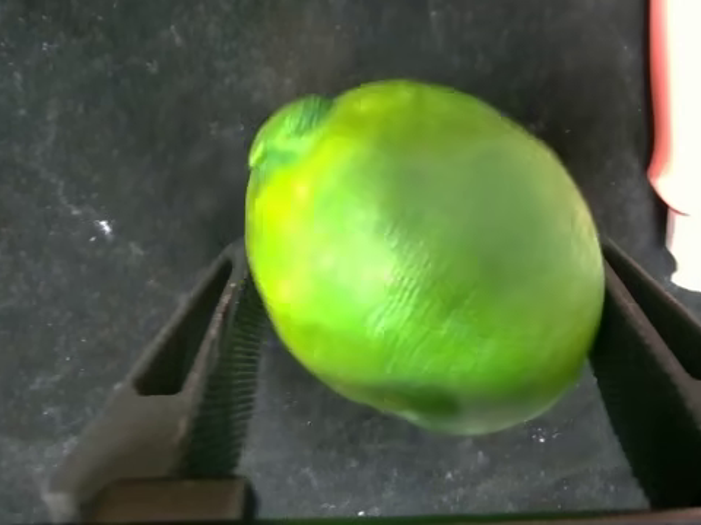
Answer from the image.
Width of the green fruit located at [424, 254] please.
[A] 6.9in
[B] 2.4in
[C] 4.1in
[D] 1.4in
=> [B]
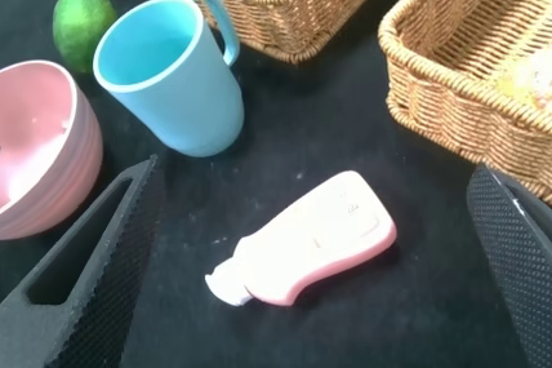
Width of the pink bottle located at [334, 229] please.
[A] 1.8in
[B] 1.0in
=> [A]
